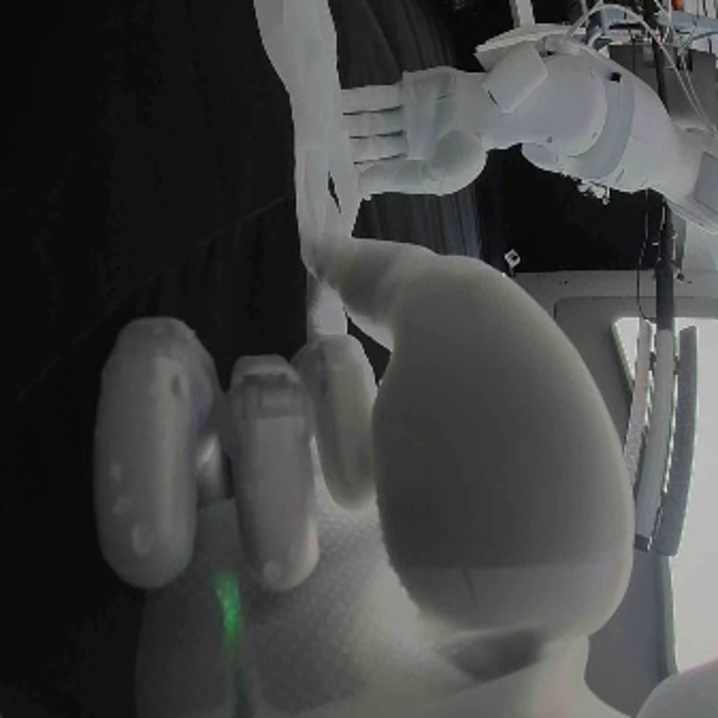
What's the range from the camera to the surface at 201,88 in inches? 15.0
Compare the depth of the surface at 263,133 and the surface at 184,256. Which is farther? surface at 263,133
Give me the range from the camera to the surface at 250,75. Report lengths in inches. 18.0
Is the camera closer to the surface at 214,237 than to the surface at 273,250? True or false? true
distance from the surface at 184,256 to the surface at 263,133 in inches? 10.9
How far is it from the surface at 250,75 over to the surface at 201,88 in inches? 5.0
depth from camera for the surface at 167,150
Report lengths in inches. 14.1
